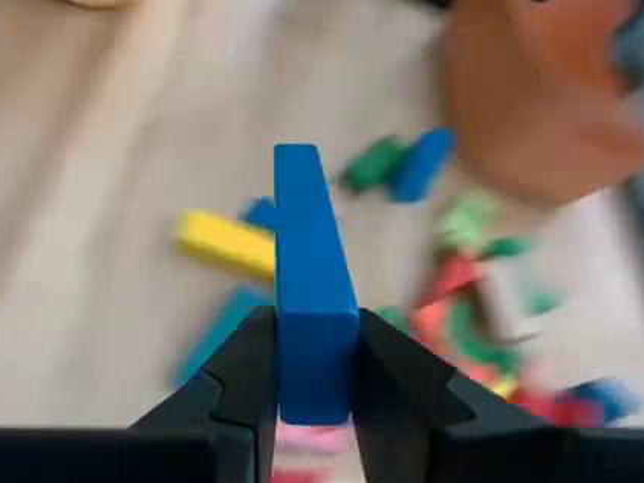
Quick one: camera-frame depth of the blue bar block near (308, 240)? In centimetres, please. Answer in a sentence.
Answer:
The range from the camera to the blue bar block near (308, 240) is 11.2 centimeters.
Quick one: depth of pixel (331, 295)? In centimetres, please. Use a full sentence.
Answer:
The distance between the camera and pixel (331, 295) comes out to 9.3 centimeters.
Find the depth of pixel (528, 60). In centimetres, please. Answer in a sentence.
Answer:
From where the picture was taken, pixel (528, 60) is about 41.1 centimeters away.
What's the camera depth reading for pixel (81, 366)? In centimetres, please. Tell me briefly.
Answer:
The distance between the lens and pixel (81, 366) is 24.7 centimeters.
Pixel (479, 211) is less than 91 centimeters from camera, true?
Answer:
yes
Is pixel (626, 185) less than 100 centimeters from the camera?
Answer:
yes
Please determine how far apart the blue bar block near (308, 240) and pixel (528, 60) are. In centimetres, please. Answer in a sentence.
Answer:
In the real scene, the blue bar block near (308, 240) and pixel (528, 60) are separated by 37.0 centimeters, point to point.
